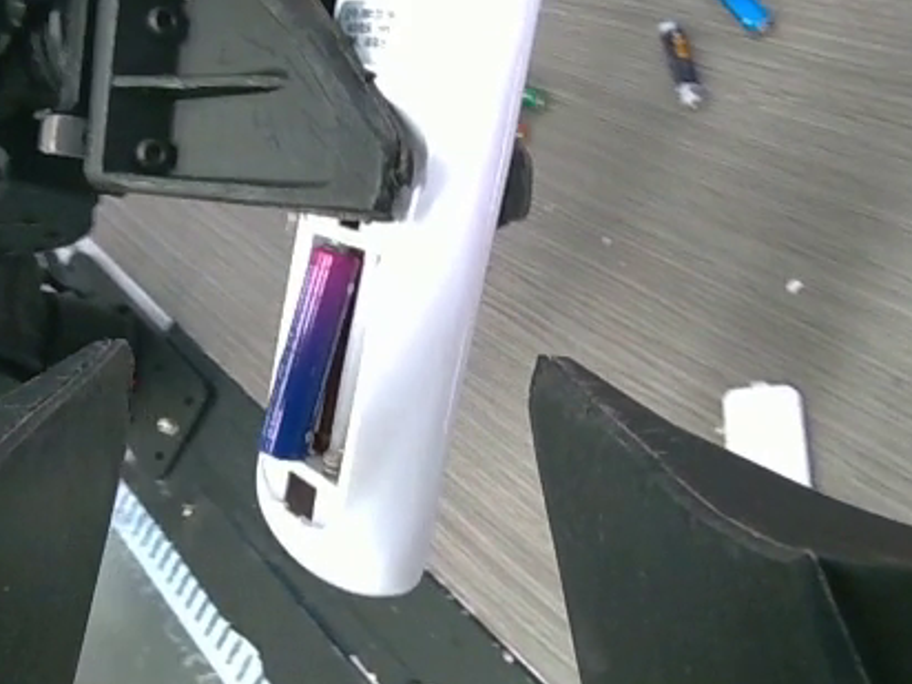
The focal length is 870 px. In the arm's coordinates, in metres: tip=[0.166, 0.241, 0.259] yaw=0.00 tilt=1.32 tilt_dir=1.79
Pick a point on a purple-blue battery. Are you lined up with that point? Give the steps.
Purple-blue battery: pixel (319, 330)
Going straight down, the gripper lands at: (368, 380)
Error right in the image ≈ -0.010 m
Error up in the image ≈ 0.011 m
Image right, in the arm's axes = (cos(yaw), sin(yaw)) = (cos(0.00), sin(0.00)) = (1.000, 0.000)
Image up, in the arm's axes = (-sin(yaw), cos(yaw)) = (0.000, 1.000)
Move = error right × image right + error up × image up = -0.010 × (1.000, 0.000) + 0.011 × (0.000, 1.000) = (-0.010, 0.011) m
New position = tip + move = (0.166, 0.241) + (-0.010, 0.011) = (0.156, 0.252) m
Distance to move = √((-0.010)² + 0.011²) = 0.015 m
Lined up (within 0.02 m)? 0.015 < 0.02, so yes
